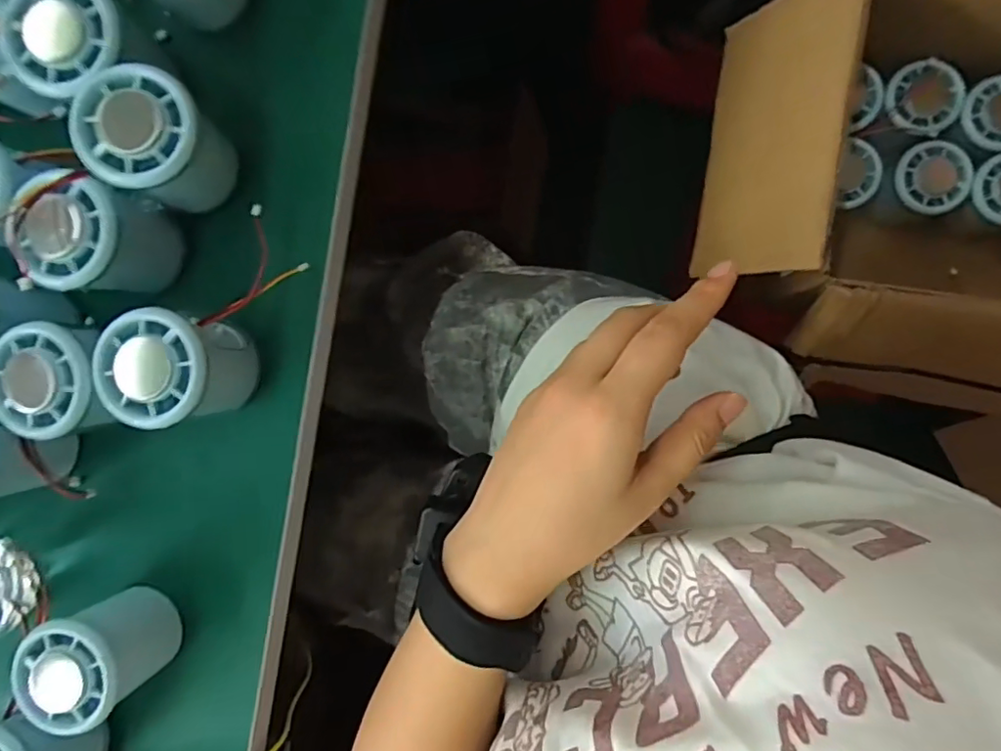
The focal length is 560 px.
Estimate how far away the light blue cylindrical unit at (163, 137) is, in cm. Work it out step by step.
Edges: (93, 76), (207, 212)
True size ≈ 9.1 cm
Size in the image = √((207 - 93)² + (212 - 76)²) = 177 px
Depth = focal length · true size / size in the image = 560 · 9.1 / 177 = 28.8 cm
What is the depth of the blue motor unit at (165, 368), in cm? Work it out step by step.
Edges: (92, 368), (260, 368)
True size ≈ 8.7 cm
Size in the image = 260 - 92 = 168 px
Depth = focal length · true size / size in the image = 560 · 8.7 / 168 = 29.0 cm
